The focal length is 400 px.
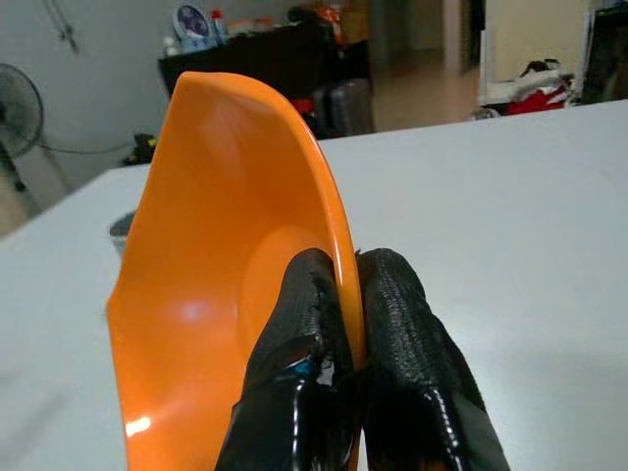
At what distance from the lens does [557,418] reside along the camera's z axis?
0.738ft

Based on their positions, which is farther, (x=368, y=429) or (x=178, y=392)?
(x=178, y=392)

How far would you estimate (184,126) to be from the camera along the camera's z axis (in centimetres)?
14.9

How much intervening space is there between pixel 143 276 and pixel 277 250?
0.248 ft

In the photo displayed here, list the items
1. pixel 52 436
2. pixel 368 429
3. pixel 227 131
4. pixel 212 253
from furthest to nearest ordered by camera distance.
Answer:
pixel 52 436 → pixel 212 253 → pixel 227 131 → pixel 368 429

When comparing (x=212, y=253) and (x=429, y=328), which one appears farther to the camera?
(x=212, y=253)

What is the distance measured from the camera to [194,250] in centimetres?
19.0

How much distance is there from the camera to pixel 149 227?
0.609ft

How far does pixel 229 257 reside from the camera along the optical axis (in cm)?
18.7

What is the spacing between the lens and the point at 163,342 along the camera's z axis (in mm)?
200

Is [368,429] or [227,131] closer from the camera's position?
[368,429]

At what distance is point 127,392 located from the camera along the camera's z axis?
0.193 m

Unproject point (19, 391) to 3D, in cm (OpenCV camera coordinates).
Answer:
(-24.9, 13.1, 34.6)

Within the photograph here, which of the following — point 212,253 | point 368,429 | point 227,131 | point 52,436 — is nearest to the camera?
point 368,429

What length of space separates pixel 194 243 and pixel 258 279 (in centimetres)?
3.5

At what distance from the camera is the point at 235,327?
0.640 feet

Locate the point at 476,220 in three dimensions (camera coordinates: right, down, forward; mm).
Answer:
(167, -16, 411)

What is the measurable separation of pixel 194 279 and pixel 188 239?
0.021 m

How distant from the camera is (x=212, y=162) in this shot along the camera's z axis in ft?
0.524

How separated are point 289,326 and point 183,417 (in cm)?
15.2

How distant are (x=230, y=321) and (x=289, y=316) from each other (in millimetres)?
136

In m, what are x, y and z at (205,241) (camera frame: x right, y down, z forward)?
(-0.049, 0.003, 0.187)

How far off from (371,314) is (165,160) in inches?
4.92
